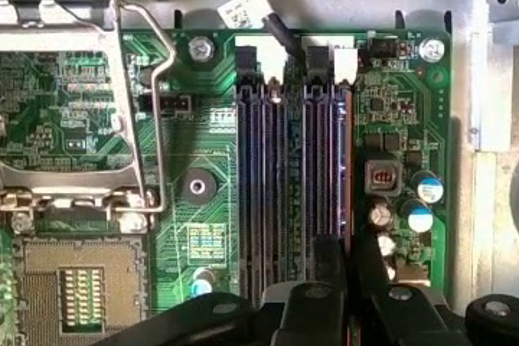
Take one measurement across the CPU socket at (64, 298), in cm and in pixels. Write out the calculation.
Real span ~ 3.9 cm
Opposite edges: (21, 300), (144, 296)
Span in the image = sqrt((144 - 21)**2 + (300 - 296)**2) = 123 px
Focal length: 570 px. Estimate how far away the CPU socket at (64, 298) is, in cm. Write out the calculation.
Distance from the camera = focal length * real span / span in the image = 570 * 3.9 / 123 = 18.1 cm
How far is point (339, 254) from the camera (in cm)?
15.1
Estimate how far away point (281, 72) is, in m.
0.167
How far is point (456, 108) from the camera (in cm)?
19.1
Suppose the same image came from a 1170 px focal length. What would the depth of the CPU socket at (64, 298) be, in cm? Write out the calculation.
Distance from the camera = focal length * real span / span in the image = 1170 * 3.9 / 123 = 37.1 cm
